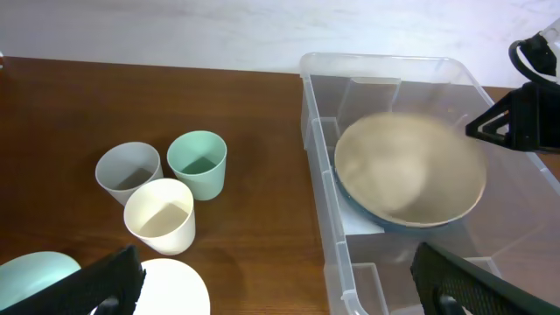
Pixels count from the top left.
depth order the white dish at (176, 284) vs the spot at pixel (72, 64) - farther: spot at pixel (72, 64)
the spot at pixel (157, 263) camera depth (mm): 320
the spot at pixel (543, 17) z distance from camera (mm): 556
nearest to cam (the spot at pixel (500, 104)|the spot at pixel (295, 168)): spot at pixel (500, 104)
the spot at pixel (101, 213) depth value (mm): 399
